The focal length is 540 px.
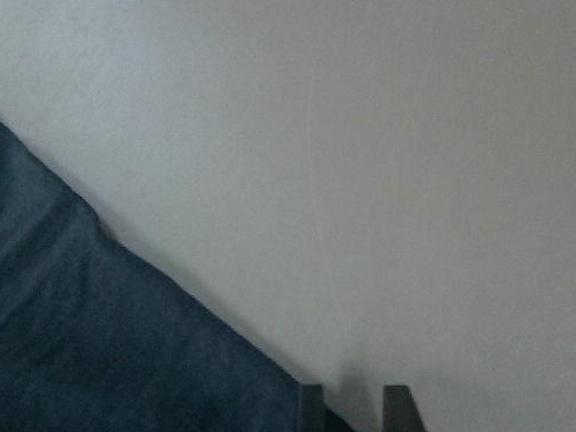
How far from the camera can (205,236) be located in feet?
0.663

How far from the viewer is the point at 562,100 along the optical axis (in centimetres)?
21.2

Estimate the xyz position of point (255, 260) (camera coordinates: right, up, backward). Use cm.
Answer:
(-1.2, -1.6, -19.5)

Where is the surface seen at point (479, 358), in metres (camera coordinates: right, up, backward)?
(0.061, -0.045, -0.168)

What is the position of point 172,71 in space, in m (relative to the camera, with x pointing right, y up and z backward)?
(-0.051, 0.063, -0.238)

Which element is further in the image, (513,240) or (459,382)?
(513,240)

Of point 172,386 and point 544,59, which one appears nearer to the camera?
point 172,386

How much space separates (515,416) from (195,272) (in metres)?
0.116

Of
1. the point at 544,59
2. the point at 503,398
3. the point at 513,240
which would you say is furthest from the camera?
the point at 544,59

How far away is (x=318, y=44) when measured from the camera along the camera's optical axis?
0.233 metres

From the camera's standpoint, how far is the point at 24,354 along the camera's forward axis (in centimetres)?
19.1

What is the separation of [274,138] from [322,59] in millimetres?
43

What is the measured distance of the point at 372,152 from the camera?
0.694ft

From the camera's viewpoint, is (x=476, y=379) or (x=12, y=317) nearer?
(x=476, y=379)

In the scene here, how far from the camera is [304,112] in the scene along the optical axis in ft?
0.726

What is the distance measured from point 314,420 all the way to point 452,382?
5.9cm

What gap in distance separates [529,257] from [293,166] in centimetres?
9.3

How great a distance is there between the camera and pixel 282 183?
0.209 m

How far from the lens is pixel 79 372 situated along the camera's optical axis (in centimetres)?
18.6

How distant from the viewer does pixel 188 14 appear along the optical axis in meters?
0.249

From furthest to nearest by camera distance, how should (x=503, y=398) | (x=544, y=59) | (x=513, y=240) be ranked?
(x=544, y=59), (x=513, y=240), (x=503, y=398)

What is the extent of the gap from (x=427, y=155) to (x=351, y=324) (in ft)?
0.245

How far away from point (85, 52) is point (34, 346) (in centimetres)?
13.5
